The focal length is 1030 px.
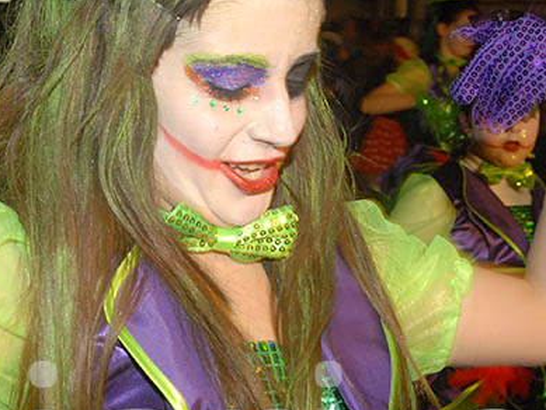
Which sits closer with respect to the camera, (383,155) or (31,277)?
(31,277)

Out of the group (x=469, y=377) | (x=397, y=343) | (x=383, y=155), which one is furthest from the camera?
(x=383, y=155)

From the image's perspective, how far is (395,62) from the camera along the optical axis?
798 centimetres

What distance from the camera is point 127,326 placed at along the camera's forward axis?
4.90 feet

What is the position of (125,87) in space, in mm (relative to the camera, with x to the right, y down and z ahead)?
(-219, -175, 1519)

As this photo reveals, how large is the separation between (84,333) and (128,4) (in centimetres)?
49

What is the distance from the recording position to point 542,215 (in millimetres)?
1905

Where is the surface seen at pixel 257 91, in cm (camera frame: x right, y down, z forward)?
(-2, -17, 152)

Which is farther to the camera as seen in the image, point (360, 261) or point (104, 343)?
point (360, 261)

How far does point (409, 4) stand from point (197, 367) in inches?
497

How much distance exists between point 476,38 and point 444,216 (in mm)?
1597

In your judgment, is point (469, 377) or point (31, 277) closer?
point (31, 277)

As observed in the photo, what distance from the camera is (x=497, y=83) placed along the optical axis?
71.0 inches

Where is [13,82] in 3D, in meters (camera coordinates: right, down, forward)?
(-0.42, -0.20, 1.62)

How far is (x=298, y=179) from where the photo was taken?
1810 mm

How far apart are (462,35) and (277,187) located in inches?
17.7

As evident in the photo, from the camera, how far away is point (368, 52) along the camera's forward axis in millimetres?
8511

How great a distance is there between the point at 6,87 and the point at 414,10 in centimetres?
1237

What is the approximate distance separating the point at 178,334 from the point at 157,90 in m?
0.37

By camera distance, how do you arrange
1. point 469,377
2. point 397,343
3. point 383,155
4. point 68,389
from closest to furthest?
point 68,389 < point 397,343 < point 469,377 < point 383,155

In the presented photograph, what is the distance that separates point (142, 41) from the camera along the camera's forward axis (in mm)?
1504

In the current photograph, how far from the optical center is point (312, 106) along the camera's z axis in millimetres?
1842

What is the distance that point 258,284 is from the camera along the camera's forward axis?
1.78 metres
